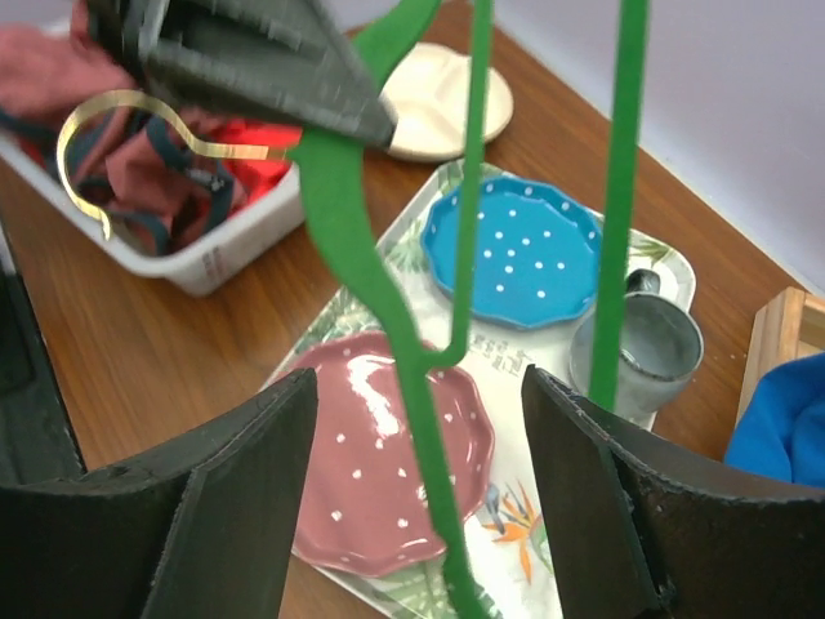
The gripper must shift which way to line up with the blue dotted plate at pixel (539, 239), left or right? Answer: right
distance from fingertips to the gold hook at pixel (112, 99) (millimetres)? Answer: 421 mm
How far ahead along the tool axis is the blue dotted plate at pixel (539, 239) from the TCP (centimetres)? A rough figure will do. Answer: 33 cm
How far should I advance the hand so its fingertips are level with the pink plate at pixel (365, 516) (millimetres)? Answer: 49 mm
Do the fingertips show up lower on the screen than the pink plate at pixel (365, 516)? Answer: no
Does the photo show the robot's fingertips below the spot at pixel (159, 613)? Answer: no
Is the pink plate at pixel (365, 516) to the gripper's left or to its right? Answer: left
